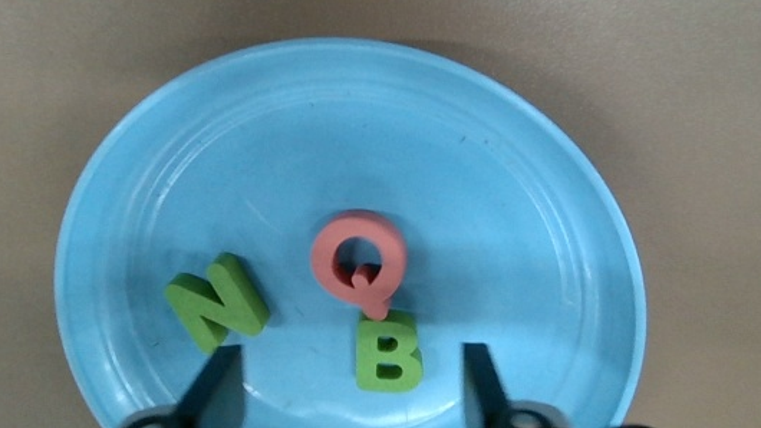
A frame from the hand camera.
* **the green letter at (389,361) est. width:** 2.2 cm
* **distance camera to the blue plate at (274,138):** 18.1 cm
* **the blue plate at (274,138)–the green letter at (389,361) distance:** 8.9 cm
* **the green letter at (389,361) camera range:** 19.8 cm
